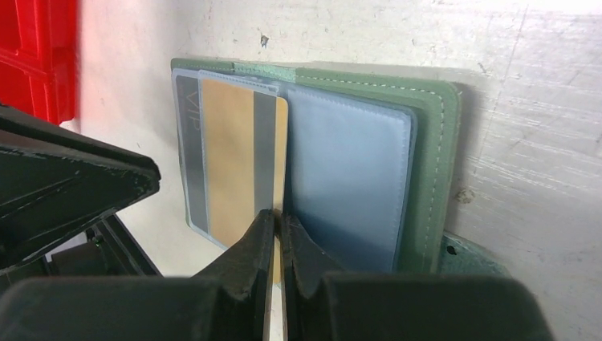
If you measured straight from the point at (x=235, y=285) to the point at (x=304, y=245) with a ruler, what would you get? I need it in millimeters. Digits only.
32
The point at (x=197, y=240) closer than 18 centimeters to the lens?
no
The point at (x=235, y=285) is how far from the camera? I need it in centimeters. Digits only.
7.2
